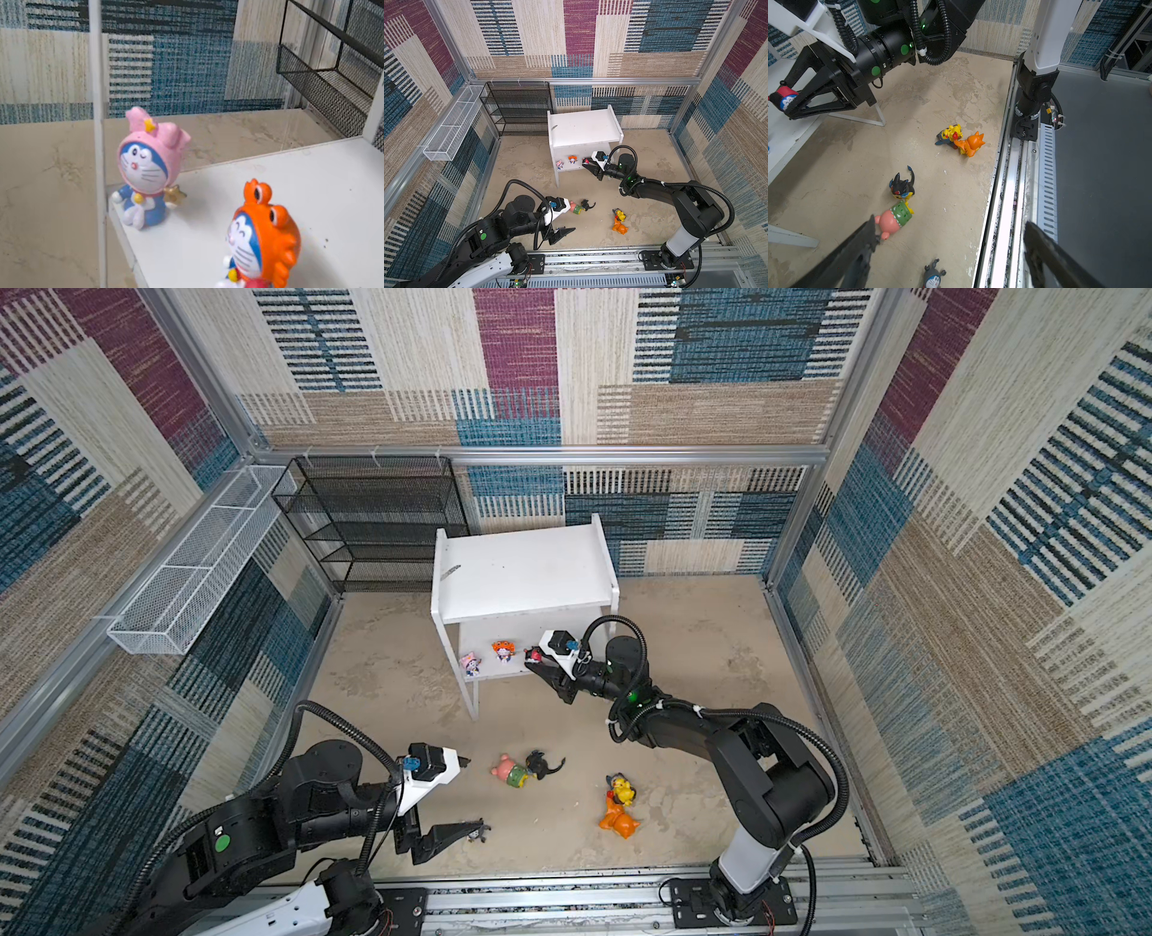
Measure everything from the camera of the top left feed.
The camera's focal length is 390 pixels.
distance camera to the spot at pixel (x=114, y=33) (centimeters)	64.8
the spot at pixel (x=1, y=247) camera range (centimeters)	40.1
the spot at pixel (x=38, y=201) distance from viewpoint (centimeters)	46.0
